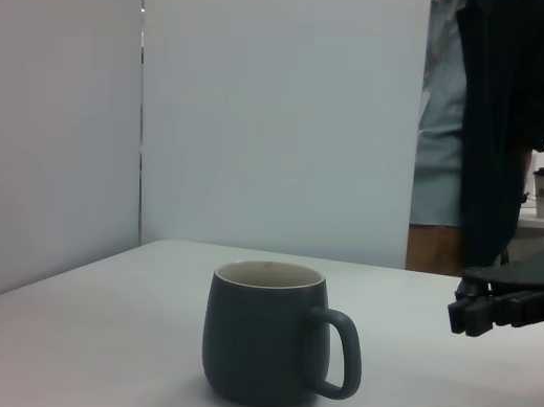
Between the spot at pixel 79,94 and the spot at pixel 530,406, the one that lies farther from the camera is the spot at pixel 79,94.
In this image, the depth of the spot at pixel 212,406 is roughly 43.8 cm.
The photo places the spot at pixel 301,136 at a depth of 90.5 cm.
